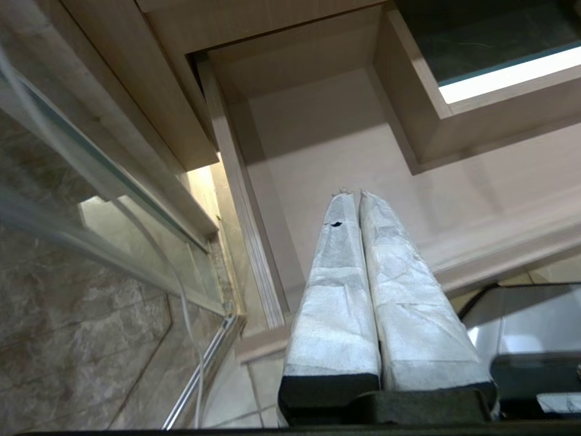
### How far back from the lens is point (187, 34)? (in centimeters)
44.5 cm

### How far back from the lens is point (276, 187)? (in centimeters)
58.1 cm

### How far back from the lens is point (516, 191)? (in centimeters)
54.5 cm

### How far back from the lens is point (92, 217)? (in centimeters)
36.1 cm

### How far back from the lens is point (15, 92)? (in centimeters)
26.9 cm

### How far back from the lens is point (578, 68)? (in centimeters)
46.8 cm

